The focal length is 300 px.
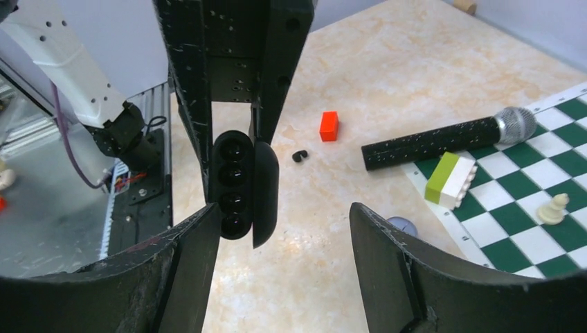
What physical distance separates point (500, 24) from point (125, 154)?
31.08 inches

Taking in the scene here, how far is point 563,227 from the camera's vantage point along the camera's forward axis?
0.340 m

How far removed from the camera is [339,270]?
1.250ft

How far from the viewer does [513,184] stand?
38.6cm

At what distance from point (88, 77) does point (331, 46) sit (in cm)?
50.3

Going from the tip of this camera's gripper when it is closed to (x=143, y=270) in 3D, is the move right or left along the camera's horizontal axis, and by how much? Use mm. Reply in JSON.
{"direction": "left", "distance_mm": 32}

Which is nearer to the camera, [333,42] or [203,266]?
[203,266]

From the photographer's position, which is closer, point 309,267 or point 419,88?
point 309,267

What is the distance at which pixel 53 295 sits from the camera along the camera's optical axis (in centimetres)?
4.4

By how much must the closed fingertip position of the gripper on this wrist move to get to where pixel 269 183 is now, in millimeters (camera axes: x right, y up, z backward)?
(-9, 12, -15)

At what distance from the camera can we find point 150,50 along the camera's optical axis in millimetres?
758

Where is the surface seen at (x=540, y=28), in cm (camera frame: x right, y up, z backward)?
(44.7, 25.2, -53.6)

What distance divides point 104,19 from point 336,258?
731mm

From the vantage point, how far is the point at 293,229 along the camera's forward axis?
17.19 inches

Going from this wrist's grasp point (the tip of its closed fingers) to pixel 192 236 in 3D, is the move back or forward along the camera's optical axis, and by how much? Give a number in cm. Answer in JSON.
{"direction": "back", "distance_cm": 4.7}

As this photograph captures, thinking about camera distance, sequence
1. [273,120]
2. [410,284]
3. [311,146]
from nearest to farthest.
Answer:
[410,284] < [273,120] < [311,146]

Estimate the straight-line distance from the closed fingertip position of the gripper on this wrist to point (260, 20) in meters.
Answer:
0.099

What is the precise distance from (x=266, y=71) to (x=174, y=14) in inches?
1.99

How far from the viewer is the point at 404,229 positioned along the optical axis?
36.2cm

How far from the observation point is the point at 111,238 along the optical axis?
0.513 metres

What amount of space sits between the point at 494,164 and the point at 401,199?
137 mm

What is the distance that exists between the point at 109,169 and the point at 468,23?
32.51 inches

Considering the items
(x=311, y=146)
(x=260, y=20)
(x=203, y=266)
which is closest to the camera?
(x=203, y=266)

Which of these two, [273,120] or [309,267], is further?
[309,267]

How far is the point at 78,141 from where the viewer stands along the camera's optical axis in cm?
75.4

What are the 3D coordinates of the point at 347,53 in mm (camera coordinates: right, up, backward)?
(122, 258, -674)

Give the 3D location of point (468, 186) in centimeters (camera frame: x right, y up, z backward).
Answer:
(23.6, -2.5, -40.0)
